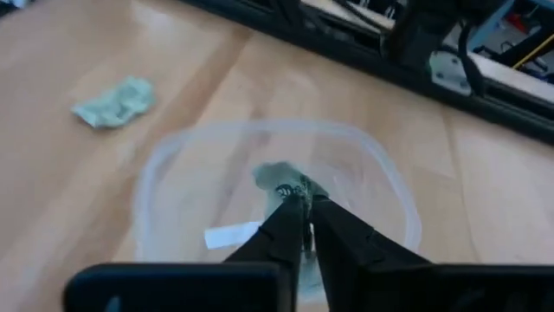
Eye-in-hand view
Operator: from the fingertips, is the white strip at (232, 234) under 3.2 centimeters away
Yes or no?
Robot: no
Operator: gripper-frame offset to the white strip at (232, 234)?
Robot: 3.9 centimeters to the left, 4.4 centimeters down and 4.3 centimeters forward
